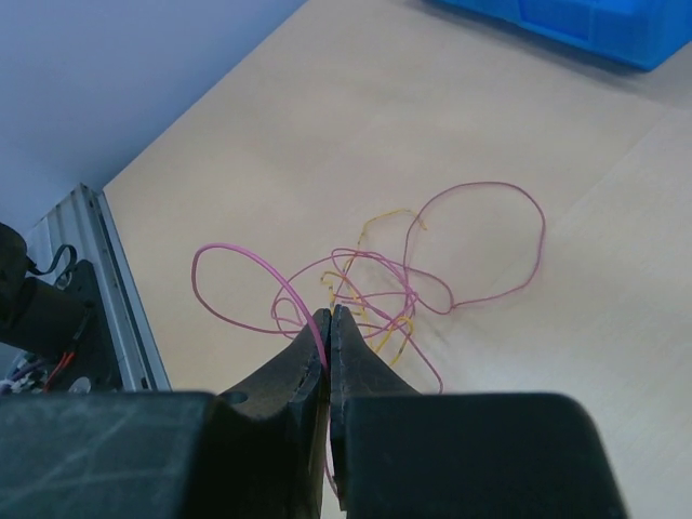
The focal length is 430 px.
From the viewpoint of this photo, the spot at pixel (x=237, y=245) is 38.5 centimetres away.
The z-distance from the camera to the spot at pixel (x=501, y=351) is 23.4 centimetres.
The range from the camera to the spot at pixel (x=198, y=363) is 33.0 centimetres.
